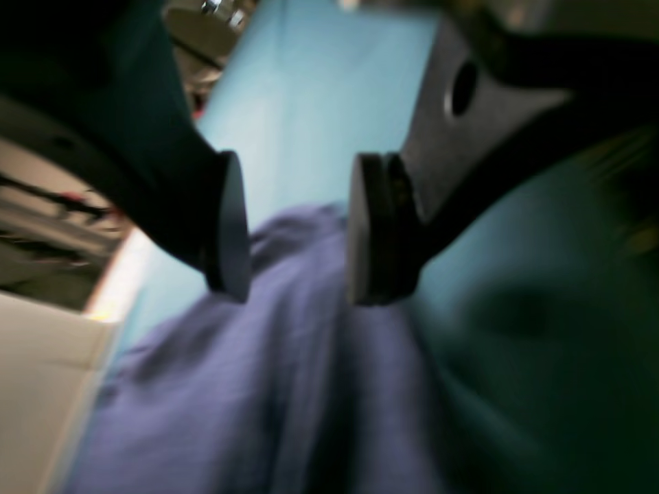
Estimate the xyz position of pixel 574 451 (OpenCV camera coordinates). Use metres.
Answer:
(0.051, 0.043, 0.082)

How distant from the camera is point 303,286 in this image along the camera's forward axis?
189mm

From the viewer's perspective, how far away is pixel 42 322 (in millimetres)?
660

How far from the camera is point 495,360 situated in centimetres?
10.1

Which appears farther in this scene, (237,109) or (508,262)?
(237,109)

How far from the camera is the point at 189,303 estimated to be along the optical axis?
351mm

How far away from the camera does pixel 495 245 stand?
0.378ft

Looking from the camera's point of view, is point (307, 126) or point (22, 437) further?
point (22, 437)

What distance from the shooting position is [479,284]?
114mm

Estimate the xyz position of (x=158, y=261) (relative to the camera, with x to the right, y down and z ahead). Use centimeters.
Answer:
(-29.9, 2.6, 62.1)

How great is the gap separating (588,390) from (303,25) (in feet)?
1.45

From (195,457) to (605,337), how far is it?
0.672 ft

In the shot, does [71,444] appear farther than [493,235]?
Yes

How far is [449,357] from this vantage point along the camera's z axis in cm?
11.2

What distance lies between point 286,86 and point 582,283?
349mm

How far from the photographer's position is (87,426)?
505 mm

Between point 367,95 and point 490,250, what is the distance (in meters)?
0.14

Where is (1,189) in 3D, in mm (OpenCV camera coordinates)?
(-1469, -259, 1554)

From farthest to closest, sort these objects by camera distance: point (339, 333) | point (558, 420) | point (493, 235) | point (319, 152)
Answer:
point (319, 152) > point (339, 333) > point (493, 235) > point (558, 420)

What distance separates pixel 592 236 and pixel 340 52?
0.802 ft

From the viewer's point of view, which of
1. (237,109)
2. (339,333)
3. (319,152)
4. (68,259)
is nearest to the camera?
(339,333)

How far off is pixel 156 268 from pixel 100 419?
0.789 feet

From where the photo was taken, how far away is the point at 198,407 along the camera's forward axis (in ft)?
0.75
